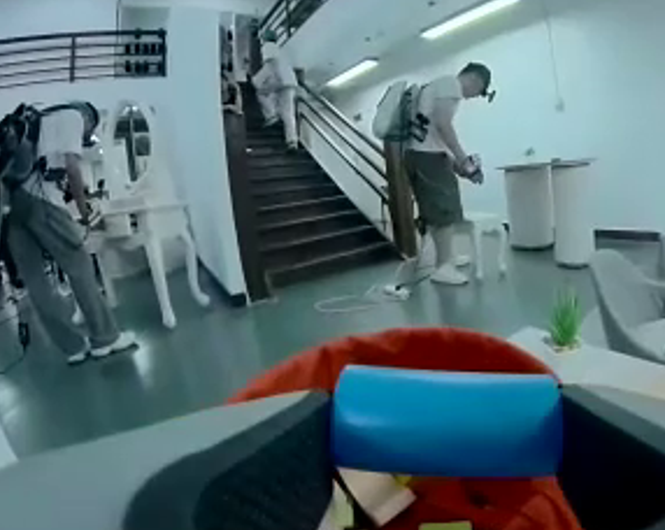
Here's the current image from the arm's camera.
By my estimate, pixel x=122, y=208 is 7.4 feet from the camera.
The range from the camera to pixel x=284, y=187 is 11.9 feet.
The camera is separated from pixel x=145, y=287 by 11.0 feet.
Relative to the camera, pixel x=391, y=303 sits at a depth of 7.1 feet.
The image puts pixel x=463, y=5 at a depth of 9.3 feet.
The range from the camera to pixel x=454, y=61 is 11.1 feet.
